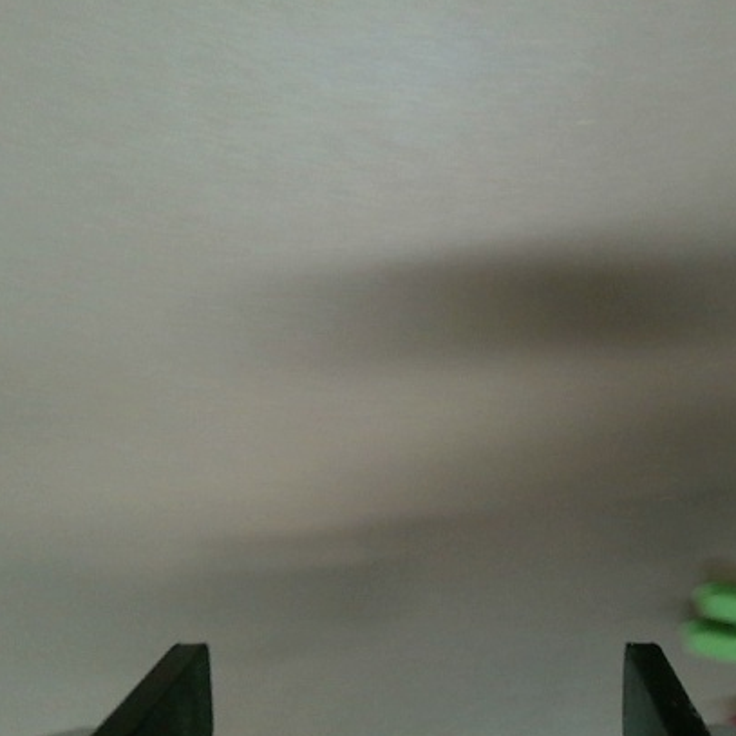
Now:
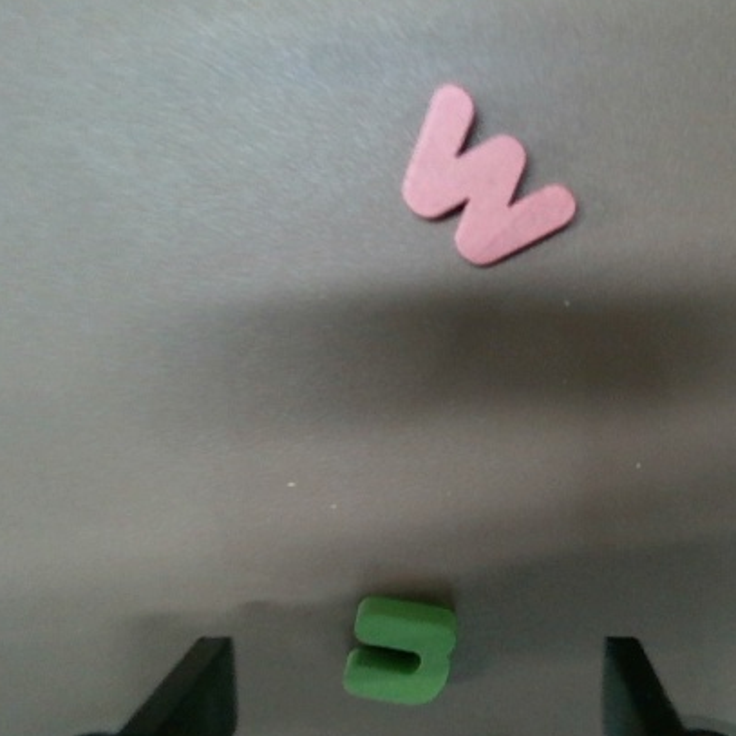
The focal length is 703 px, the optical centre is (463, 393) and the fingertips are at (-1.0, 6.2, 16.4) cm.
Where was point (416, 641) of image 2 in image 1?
out of view
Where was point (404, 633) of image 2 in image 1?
out of view
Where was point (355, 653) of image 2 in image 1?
[693, 623]
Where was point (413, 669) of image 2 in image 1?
out of view
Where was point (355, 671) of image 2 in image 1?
[691, 635]
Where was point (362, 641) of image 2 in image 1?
[701, 615]
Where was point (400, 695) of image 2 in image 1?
[725, 654]
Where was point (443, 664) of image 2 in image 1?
out of view
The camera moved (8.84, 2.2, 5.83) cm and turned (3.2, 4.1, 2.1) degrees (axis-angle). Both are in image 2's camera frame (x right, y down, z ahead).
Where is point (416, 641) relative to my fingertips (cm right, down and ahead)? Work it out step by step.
In image 1: out of view, so can't triangulate
Depth: about 16.5 cm
Right of the camera = (x - centre x) * depth / focal length = (416 - 463) * 16.5 / 703 = -1.1 cm
Down from the camera = (y - centre y) * depth / focal length = (641 - 393) * 16.5 / 703 = 5.8 cm
From the fingertips = (right, down, depth) - fingertips = (-1.1, 5.8, 16.5) - (-1.0, 6.2, 16.4) = (-0.1, -0.4, 0.1) cm
Would closing now pinch that exact spot? yes
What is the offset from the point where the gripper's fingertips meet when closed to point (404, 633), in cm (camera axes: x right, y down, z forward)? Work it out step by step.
In image 1: out of view, so can't triangulate
Depth: about 16.4 cm
Right of the camera = (x - centre x) * depth / focal length = (404 - 463) * 16.4 / 703 = -1.4 cm
Down from the camera = (y - centre y) * depth / focal length = (633 - 393) * 16.4 / 703 = 5.6 cm
From the fingertips = (right, down, depth) - fingertips = (-1.4, 5.6, 16.4) - (-1.0, 6.2, 16.4) = (-0.4, -0.6, 0.0) cm
Would closing now pinch that exact spot? yes
